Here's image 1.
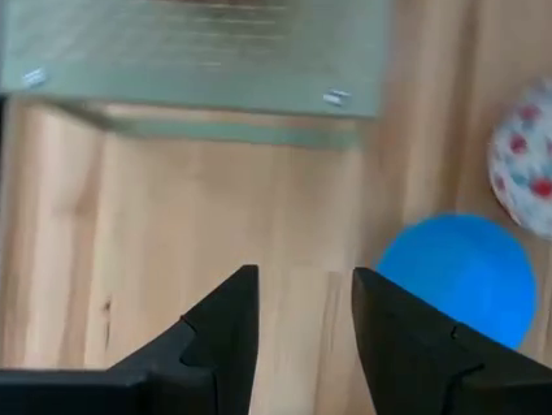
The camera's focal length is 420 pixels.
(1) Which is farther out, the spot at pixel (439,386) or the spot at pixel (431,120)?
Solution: the spot at pixel (431,120)
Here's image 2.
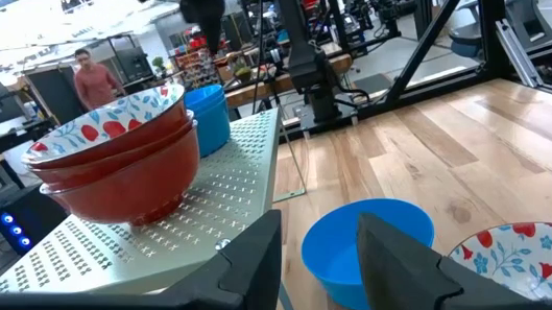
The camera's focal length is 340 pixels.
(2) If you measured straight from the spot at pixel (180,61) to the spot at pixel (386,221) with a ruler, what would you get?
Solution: 149.2 inches
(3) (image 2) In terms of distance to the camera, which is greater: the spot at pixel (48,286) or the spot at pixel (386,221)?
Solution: the spot at pixel (386,221)
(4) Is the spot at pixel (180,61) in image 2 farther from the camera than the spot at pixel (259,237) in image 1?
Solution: yes
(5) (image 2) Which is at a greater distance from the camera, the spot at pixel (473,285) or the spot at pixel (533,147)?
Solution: the spot at pixel (533,147)
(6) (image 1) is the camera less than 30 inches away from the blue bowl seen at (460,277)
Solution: yes
